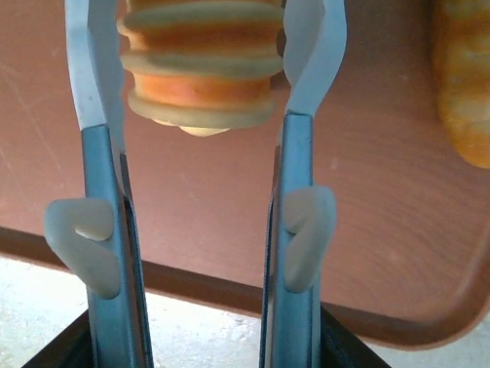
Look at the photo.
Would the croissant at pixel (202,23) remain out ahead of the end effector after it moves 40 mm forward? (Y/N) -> Y.
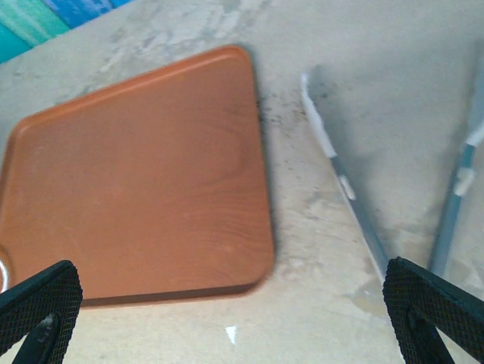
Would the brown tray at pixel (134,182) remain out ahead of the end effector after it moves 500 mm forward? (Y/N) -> N.
